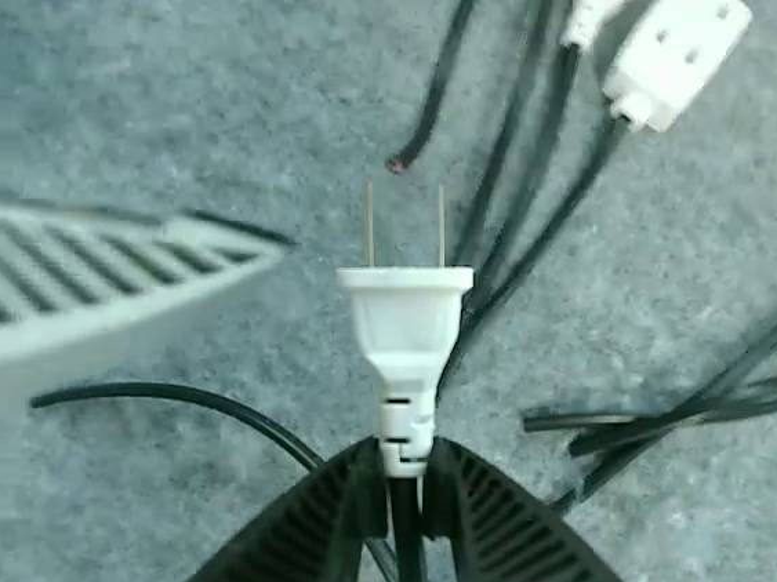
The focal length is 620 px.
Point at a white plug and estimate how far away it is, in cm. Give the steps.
Pixel: (682, 40)
Endpoints: (635, 26), (708, 81)
Apparent size = √((708 - 635)² + (81 - 26)²) = 91 px
Physical size ≈ 3.0 cm
Depth = focal length · physical size / apparent size = 620 · 3.0 / 91 = 20.4 cm
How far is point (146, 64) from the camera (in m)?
0.191
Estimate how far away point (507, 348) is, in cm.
19.1
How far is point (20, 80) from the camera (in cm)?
18.4
